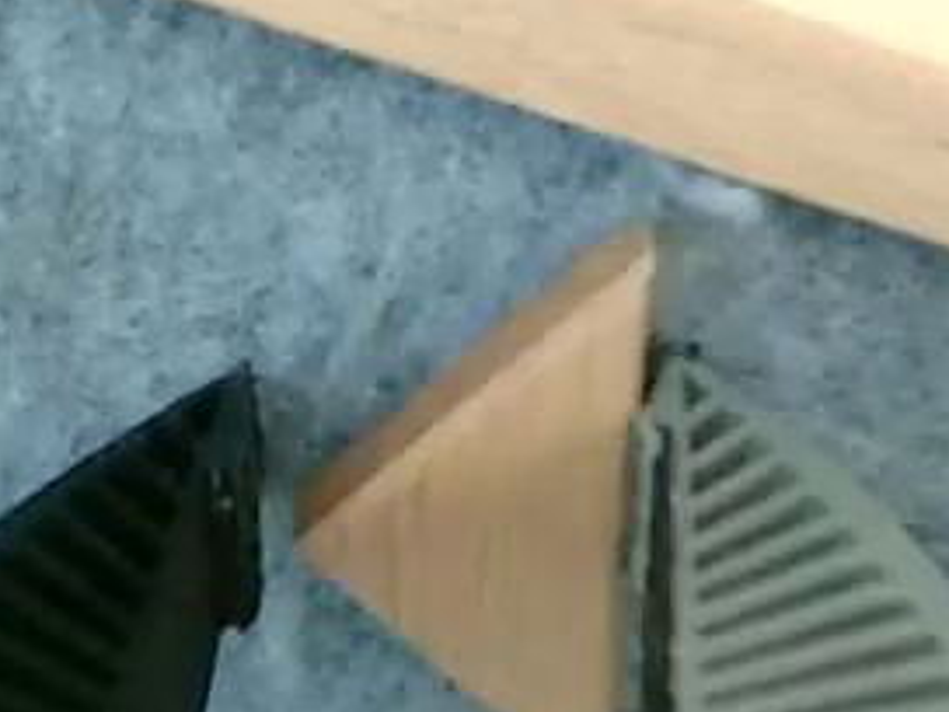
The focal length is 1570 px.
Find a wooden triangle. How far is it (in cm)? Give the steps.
Position in the image: (500, 521)
Edge pixels: (313, 481), (625, 513)
Span in the image = √((625 − 313)² + (513 − 481)²) = 314 px
Real span ≈ 2.3 cm
Distance = focal length × real span / span in the image = 1570 × 2.3 / 314 = 11.5 cm
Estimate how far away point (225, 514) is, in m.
0.111
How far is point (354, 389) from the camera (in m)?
0.118
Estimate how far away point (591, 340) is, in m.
0.111
